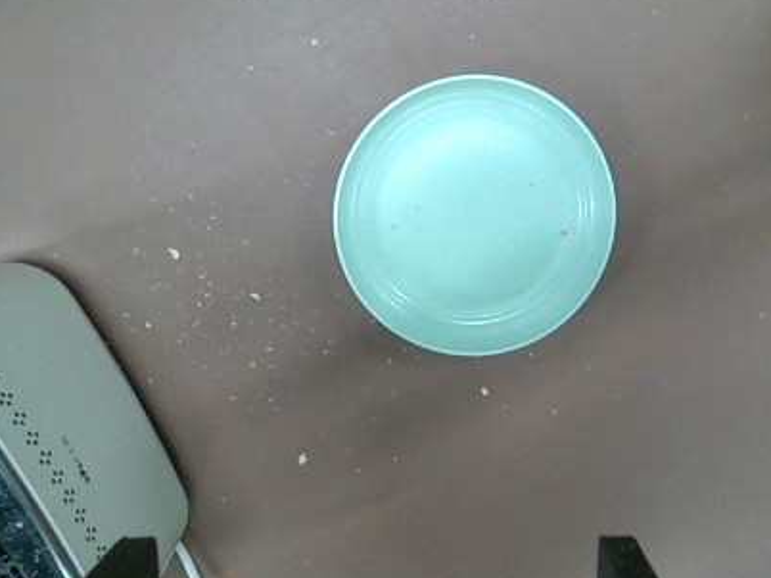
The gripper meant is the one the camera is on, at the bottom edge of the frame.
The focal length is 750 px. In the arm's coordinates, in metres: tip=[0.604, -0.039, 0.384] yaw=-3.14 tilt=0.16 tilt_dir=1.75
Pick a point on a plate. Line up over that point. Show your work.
Plate: at (474, 210)
Spot straight below the gripper: (397, 227)
Offset right in the image ≈ 0.055 m
Offset up in the image ≈ 0.010 m
Image right, in the arm's axes = (cos(yaw), sin(yaw)) = (cos(-3.14), sin(-3.14)) = (-1.000, -0.002)
Image up, in the arm's axes = (-sin(yaw), cos(yaw)) = (0.002, -1.000)
Move = offset right × image right + offset up × image up = 0.055 × (-1.000, -0.002) + 0.010 × (0.002, -1.000) = (-0.055, -0.010) m
New position = tip + move = (0.604, -0.039) + (-0.055, -0.010) = (0.549, -0.049) m
Length of the move = √((-0.055)² + (-0.010)²) = 0.056 m
Lined up to begin with (within 0.02 m)? 0.056 ≥ 0.02, so no
